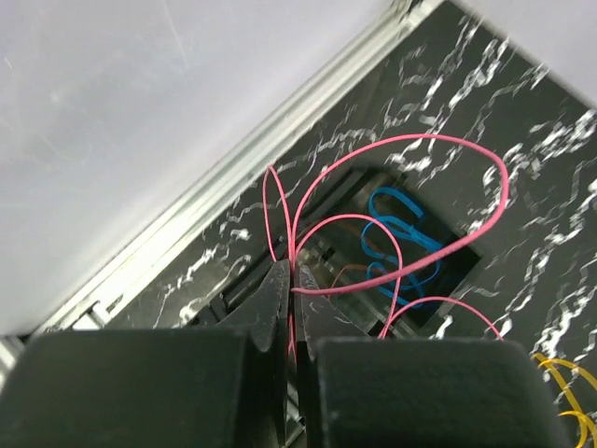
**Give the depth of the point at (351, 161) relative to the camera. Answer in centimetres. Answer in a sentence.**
The camera is 46.9 cm from the point at (351, 161).

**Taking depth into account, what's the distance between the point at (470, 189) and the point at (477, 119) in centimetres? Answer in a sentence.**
It comes to 10.3 cm.

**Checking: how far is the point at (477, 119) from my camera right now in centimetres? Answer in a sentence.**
That's 49.3 cm.

